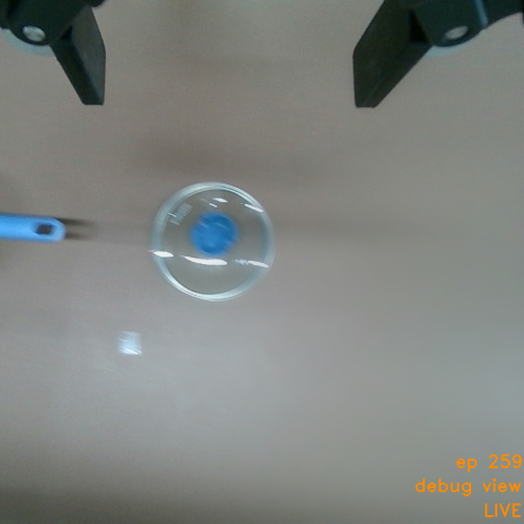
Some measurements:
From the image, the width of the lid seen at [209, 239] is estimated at 0.18 m.
